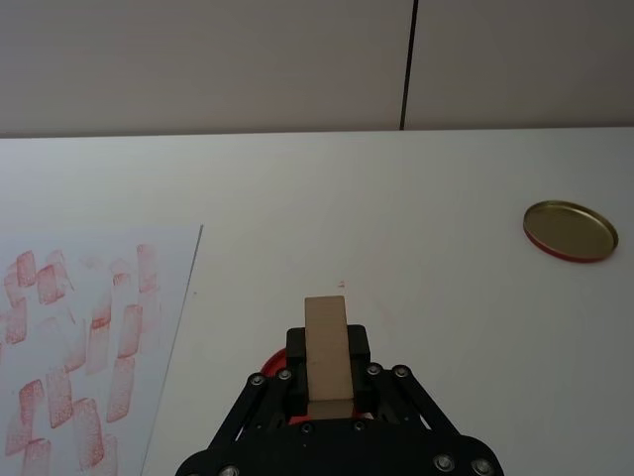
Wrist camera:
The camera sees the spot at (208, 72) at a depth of 0.373 meters.
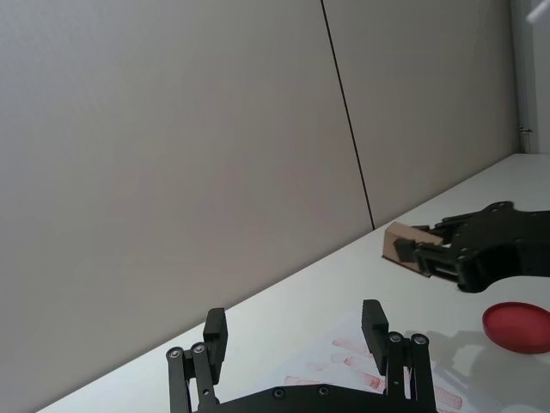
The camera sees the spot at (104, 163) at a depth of 0.386 meters.
